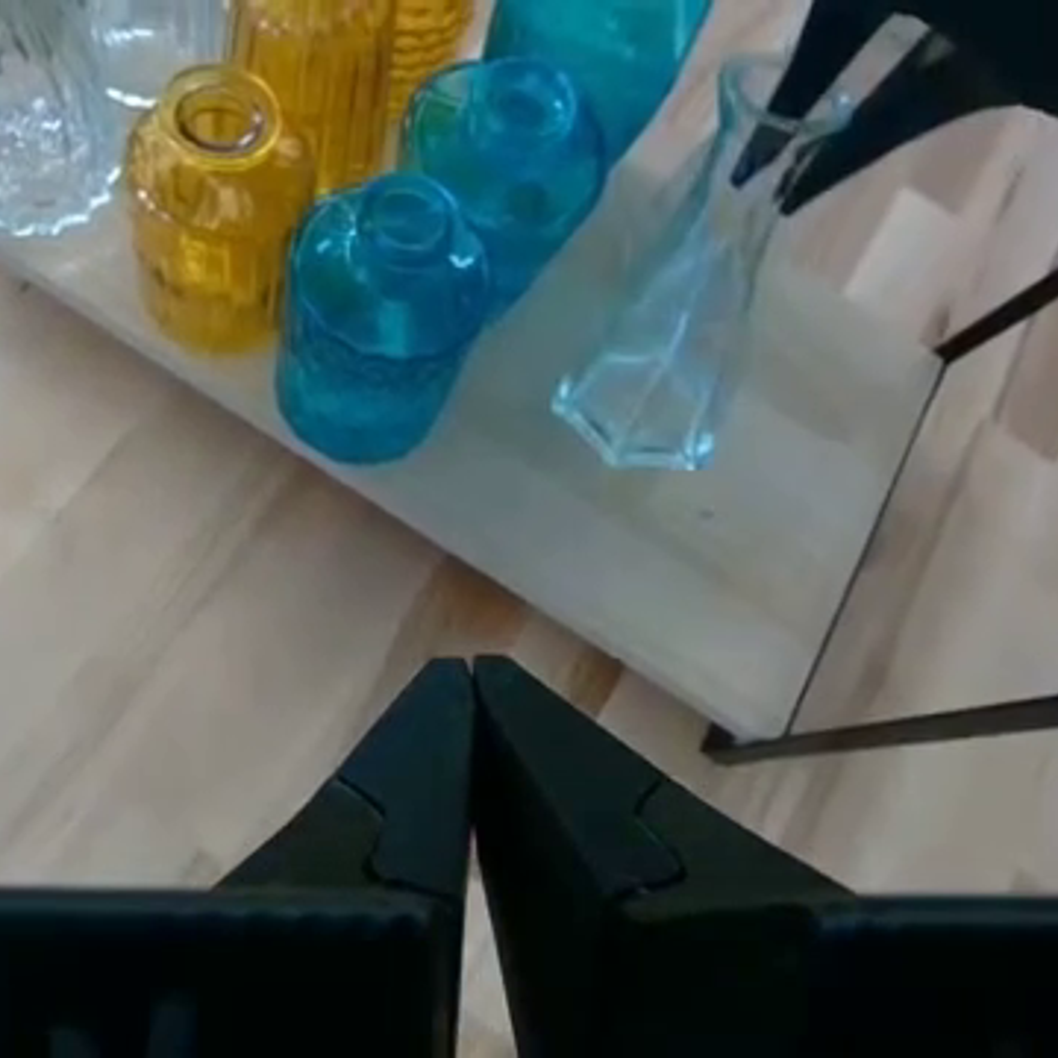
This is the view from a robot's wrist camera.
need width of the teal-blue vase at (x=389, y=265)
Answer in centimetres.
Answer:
5.7cm.
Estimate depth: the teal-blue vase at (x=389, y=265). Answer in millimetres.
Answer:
266mm.
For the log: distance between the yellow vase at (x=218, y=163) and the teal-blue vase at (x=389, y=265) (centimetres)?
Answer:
5.9cm.
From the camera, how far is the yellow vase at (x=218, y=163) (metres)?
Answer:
0.274m.
